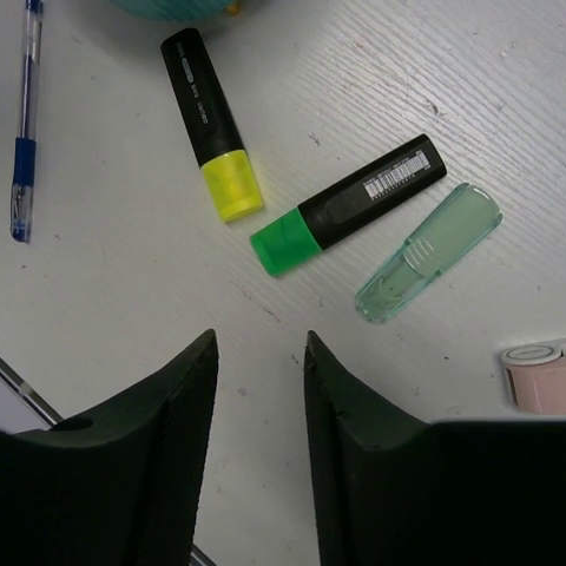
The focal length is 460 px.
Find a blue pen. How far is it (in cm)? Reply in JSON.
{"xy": [24, 176], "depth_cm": 29.4}
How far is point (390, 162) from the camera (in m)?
0.23
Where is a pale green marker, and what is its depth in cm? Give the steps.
Location: (466, 215)
Endpoints: (365, 318), (488, 194)
Apparent span = sqrt((488 - 365)**2 + (318 - 194)**2) = 175 px
Physical span ~ 8.5 cm
Depth = focal length * physical span / apparent span = 460 * 8.5 / 175 = 22.3 cm
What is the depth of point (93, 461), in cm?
4.9
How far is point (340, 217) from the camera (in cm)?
23.5
